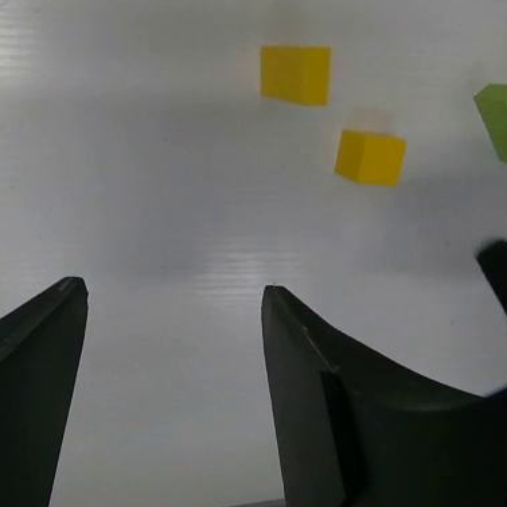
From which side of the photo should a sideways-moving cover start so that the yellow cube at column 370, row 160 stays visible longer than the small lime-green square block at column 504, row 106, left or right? Right.
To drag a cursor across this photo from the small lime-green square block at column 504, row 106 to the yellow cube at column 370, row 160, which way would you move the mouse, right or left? Left.
